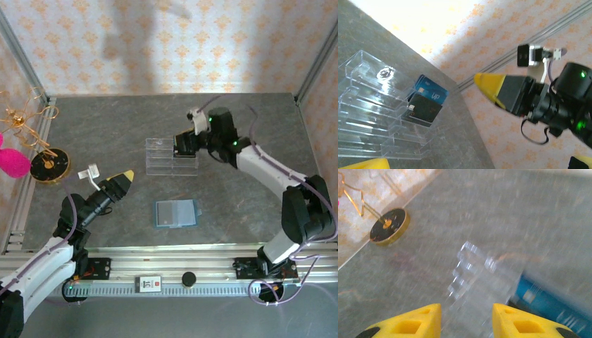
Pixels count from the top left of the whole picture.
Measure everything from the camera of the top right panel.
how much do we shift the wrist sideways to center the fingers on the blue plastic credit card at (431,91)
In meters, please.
0.098 meters left, approximately.

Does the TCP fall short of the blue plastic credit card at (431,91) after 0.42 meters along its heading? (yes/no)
No.

